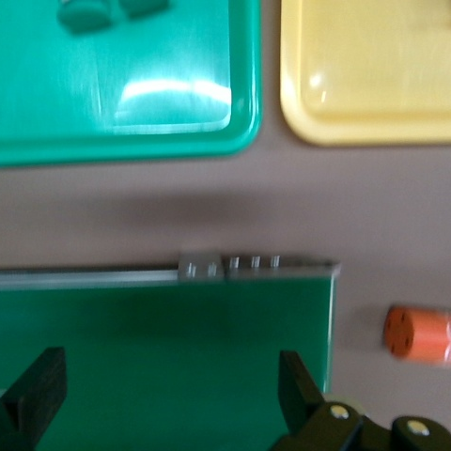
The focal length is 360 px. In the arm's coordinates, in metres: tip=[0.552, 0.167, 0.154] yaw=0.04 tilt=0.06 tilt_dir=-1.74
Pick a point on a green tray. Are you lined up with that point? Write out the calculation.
Green tray: pixel (161, 84)
Where the gripper would land: (184, 291)
Gap right in the image ≈ -0.019 m
Gap up in the image ≈ 0.150 m
Image right, in the arm's axes = (cos(yaw), sin(yaw)) = (cos(0.04), sin(0.04)) = (0.999, 0.040)
Image up, in the arm's axes = (-sin(yaw), cos(yaw)) = (-0.040, 0.999)
Move = gap right × image right + gap up × image up = -0.019 × (0.999, 0.040) + 0.150 × (-0.040, 0.999) = (-0.025, 0.149) m
Target = tip + move = (0.552, 0.167) + (-0.025, 0.149) = (0.527, 0.316) m
Distance to move = √((-0.025)² + 0.149²) = 0.151 m
Lined up (within 0.02 m)? 0.151 ≥ 0.02, so no
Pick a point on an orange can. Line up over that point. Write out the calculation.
Orange can: pixel (436, 337)
Where the gripper would land: (184, 291)
Gap right in the image ≈ 0.207 m
Gap up in the image ≈ -0.057 m
Image right, in the arm's axes = (cos(yaw), sin(yaw)) = (cos(0.04), sin(0.04)) = (0.999, 0.040)
Image up, in the arm's axes = (-sin(yaw), cos(yaw)) = (-0.040, 0.999)
Move = gap right × image right + gap up × image up = 0.207 × (0.999, 0.040) + (-0.057) × (-0.040, 0.999) = (0.209, -0.049) m
Target = tip + move = (0.552, 0.167) + (0.209, -0.049) = (0.761, 0.118) m
Distance to move = √(0.209² + (-0.049)²) = 0.215 m
Lined up already (within 0.02 m)? 0.215 ≥ 0.02, so no
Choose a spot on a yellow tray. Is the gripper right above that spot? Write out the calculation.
Yellow tray: pixel (388, 70)
Where the gripper would land: (184, 291)
Gap right in the image ≈ 0.161 m
Gap up in the image ≈ 0.159 m
Image right, in the arm's axes = (cos(yaw), sin(yaw)) = (cos(0.04), sin(0.04)) = (0.999, 0.040)
Image up, in the arm's axes = (-sin(yaw), cos(yaw)) = (-0.040, 0.999)
Move = gap right × image right + gap up × image up = 0.161 × (0.999, 0.040) + 0.159 × (-0.040, 0.999) = (0.154, 0.165) m
Target = tip + move = (0.552, 0.167) + (0.154, 0.165) = (0.706, 0.332) m
Distance to move = √(0.154² + 0.165²) = 0.226 m
Lined up (within 0.02 m)? 0.226 ≥ 0.02, so no
